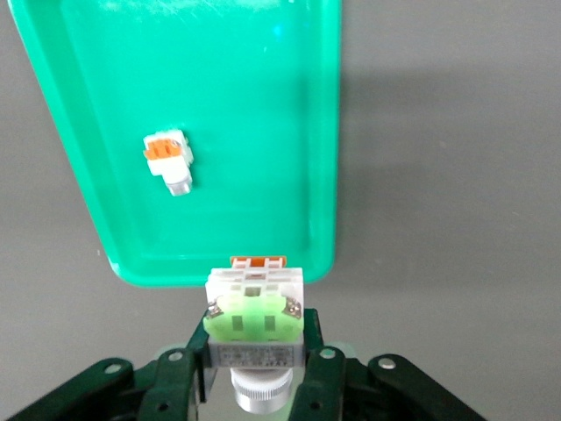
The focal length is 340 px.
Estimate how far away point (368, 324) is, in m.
0.488
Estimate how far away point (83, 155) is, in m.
0.335
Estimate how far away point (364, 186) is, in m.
0.377
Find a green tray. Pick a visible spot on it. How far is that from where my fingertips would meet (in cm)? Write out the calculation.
Where the fingertips would meet: at (261, 342), depth ≈ 16.4 cm
Green tray: at (238, 74), depth ≈ 31.9 cm
Forward = object depth - fingertip depth = 31.9 - 16.4 = 15.5 cm
Right of the fingertips ≈ -3.1 cm
Down from the fingertips ≈ -19.4 cm
Distance = √(forward² + right² + down²) = √(15.5² + (-3.1)² + (-19.4)²) = 25.0 cm
